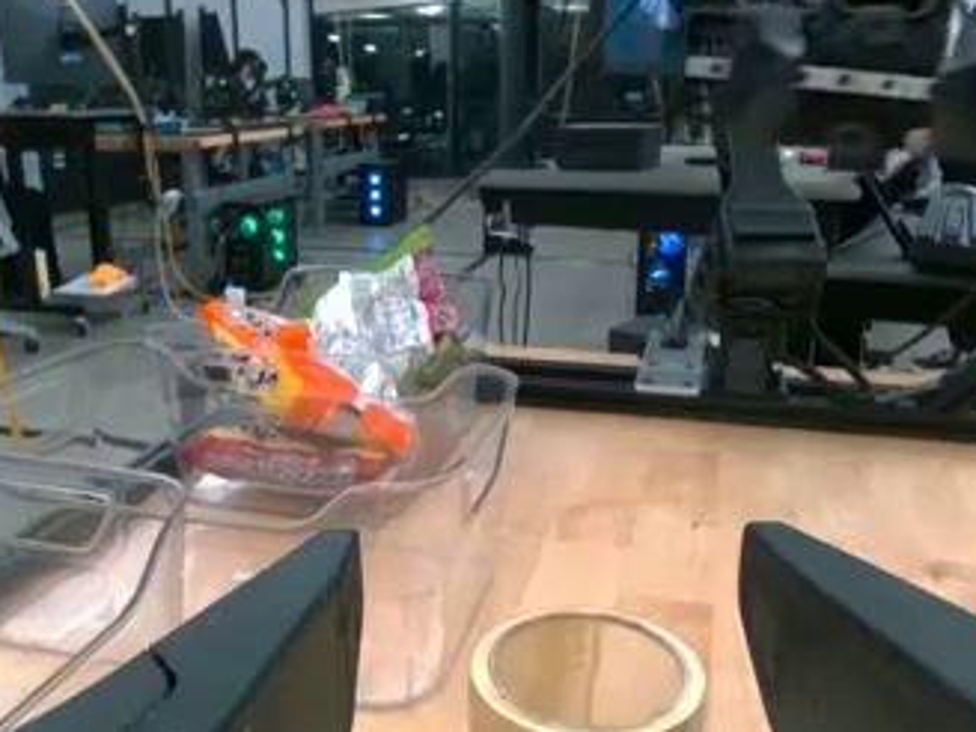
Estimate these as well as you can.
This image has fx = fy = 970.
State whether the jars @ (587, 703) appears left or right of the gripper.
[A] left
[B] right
B
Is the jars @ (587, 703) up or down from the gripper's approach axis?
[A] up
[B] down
B
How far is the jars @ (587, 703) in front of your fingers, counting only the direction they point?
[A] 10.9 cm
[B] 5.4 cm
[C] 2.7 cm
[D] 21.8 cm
A
